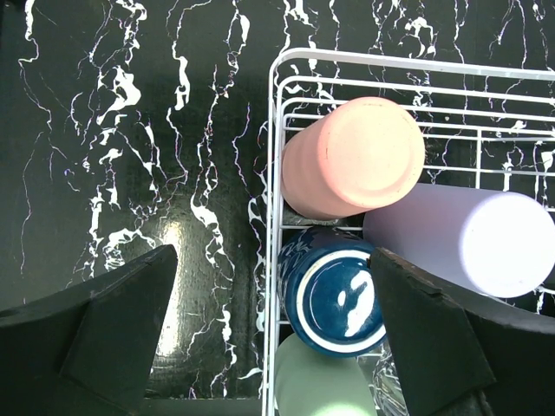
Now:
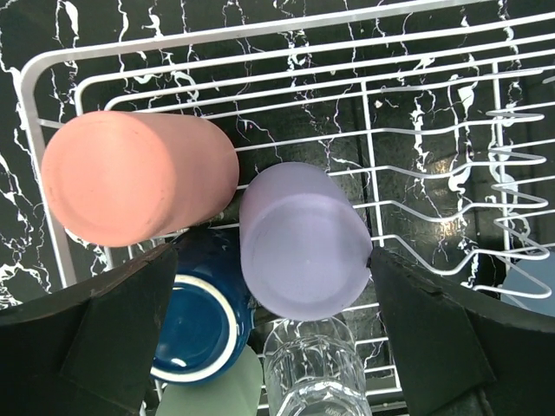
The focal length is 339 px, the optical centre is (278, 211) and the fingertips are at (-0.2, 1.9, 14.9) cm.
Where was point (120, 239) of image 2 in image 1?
[375, 201]
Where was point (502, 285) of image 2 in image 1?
out of view
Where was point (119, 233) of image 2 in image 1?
[374, 195]
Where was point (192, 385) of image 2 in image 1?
[324, 354]
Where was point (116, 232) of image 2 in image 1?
[372, 194]
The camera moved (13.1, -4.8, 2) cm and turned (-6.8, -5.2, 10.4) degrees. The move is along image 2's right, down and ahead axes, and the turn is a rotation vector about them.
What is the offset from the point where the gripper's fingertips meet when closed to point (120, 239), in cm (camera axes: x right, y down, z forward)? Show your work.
In image 1: (375, 201)
Lens distortion: small
With the camera's turn undone = (375, 201) rotated by (6.8, 5.2, -10.4) degrees = (403, 139)
Parallax in x = 403 − 120 = 283 px
Pixels from centre = 403 − 278 = 125 px
Depth = (focal length × move right − pixels from centre × move ahead) ÷ parallax = (339 × 13.1 − 125 × 2) ÷ 283 = (4440.9 − 250) ÷ 283 = 4190.9 ÷ 283 = 14.8 cm
Right of the camera = (x − centre x) × depth ÷ focal length = (120 − 278) × 14.8 ÷ 339 = -6.9 cm
Down from the camera = (y − centre y) × depth ÷ focal length = (239 − 211) × 14.8 ÷ 339 = 1.2 cm
Offset = (right, down, depth) − fingertips = (-6.9, 1.2, 14.8) − (-0.2, 1.9, 14.9) = (-6.7, -0.7, -0.1) cm
Between the fingers? no
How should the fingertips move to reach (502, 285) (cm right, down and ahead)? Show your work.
In image 1: out of view, so can't triangulate
Depth ≈ 28.9 cm
Right of the camera ≈ 19.3 cm
Down from the camera ≈ 6.4 cm
Offset = (right, down, depth) − fingertips = (19.3, 6.4, 28.9) − (-0.2, 1.9, 14.9) = (19.5, 4.5, 14.0) cm
Between the fingers? no
